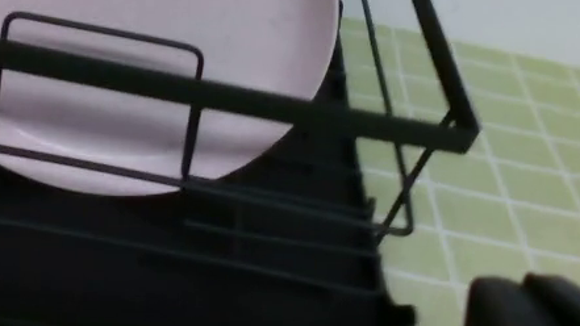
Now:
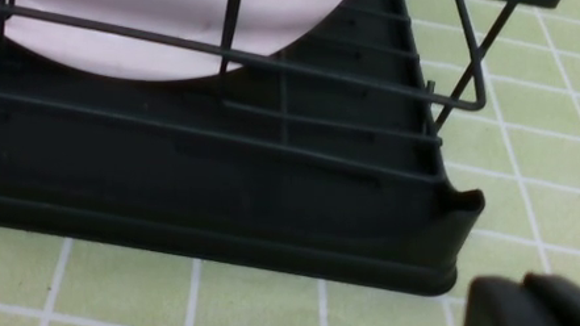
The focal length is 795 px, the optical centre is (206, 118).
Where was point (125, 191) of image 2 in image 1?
[92, 306]
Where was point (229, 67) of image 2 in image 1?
[190, 186]
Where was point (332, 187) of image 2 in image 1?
[282, 299]
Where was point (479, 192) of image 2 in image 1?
[413, 307]
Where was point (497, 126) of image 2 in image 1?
[437, 234]
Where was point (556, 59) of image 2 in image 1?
[494, 168]
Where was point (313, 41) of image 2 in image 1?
[269, 155]
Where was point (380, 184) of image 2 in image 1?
[327, 296]
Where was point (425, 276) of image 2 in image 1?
out of view
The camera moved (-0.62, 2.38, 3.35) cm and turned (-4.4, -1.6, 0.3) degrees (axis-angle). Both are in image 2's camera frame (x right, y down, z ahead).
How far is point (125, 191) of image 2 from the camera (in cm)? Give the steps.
Same point in image 1: (92, 306)
Lens distortion: small
Without the rotation = (92, 306) rotated by (4.4, 1.6, -0.3) degrees = (117, 243)
Shift in y = 243 - 191 = 52 px
Pixels from centre = 243 - 118 = 125 px
Depth = (focal length × move down - pixels from centre × move ahead) / shift = (795 × 2.38 - 125 × 3.35) / 52 = (1892.1 - 418.75) / 52 = 1473.35 / 52 = 28.3 cm
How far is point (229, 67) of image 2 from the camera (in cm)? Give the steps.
Same point in image 1: (190, 186)
Lens distortion: small
Without the rotation = (190, 186) rotated by (4.4, 1.6, -0.3) degrees = (212, 125)
Shift in y = 125 - 67 = 58 px
Pixels from centre = 125 - 118 = 7 px
Depth = (focal length × move down - pixels from centre × move ahead) / shift = (795 × 2.38 - 7 × 3.35) / 58 = (1892.1 - 23.45) / 58 = 1868.65 / 58 = 32.2 cm
